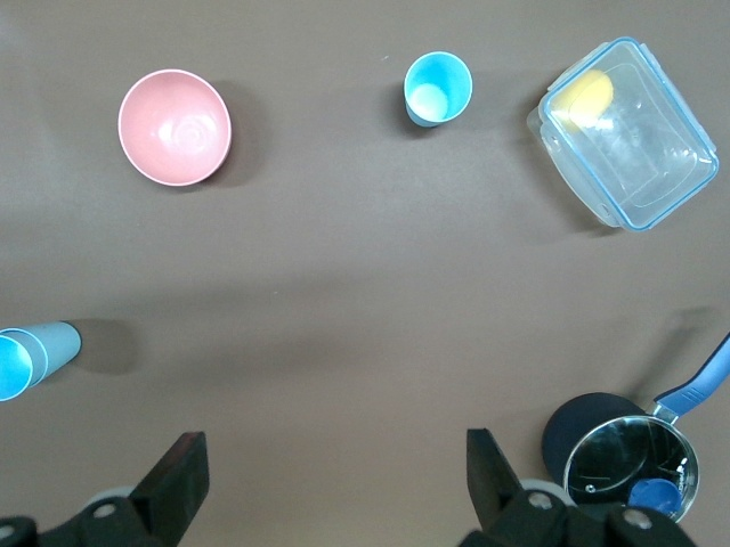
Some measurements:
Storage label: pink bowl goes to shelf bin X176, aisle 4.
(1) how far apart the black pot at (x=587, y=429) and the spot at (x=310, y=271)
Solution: 16.2 in
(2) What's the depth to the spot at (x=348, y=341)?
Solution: 24.1 in
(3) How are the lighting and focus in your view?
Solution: The scene is evenly lit and mostly in focus, with soft shadows and some shiny reflections.
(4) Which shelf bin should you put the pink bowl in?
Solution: The pink bowl should go in shelf bin X176.
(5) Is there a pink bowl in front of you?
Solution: Yes, there is.
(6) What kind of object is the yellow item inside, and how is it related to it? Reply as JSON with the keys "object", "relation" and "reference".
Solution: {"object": "yellow item", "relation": "in", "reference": "clear lidded container"}
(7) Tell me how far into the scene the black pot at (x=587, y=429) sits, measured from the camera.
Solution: 21.8 in
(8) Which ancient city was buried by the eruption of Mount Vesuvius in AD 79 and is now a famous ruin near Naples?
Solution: Pompeii
